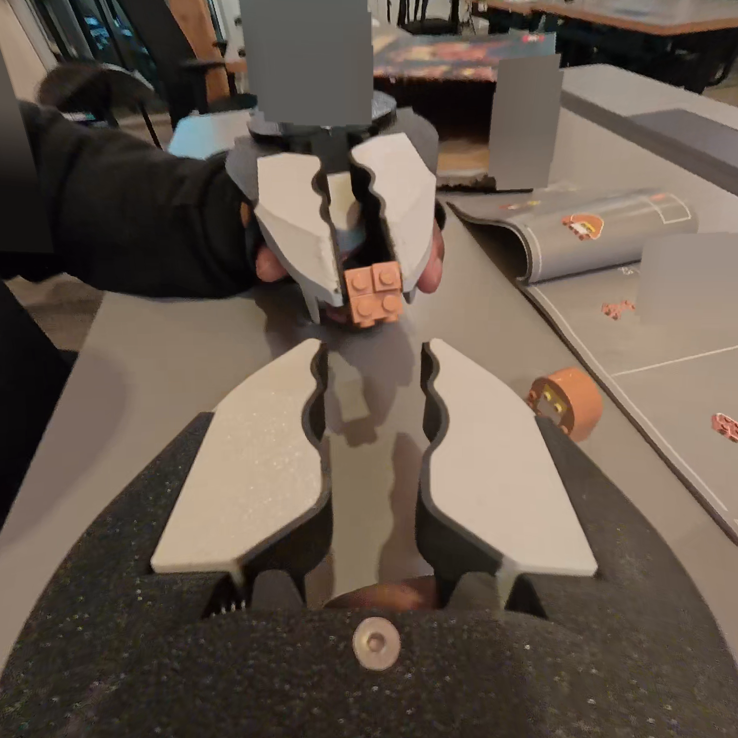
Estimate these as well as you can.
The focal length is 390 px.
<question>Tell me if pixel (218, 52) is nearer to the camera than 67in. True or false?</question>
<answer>false</answer>
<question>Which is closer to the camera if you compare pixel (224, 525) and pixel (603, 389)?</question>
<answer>pixel (224, 525)</answer>
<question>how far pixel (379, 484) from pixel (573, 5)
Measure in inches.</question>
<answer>~123.4in</answer>
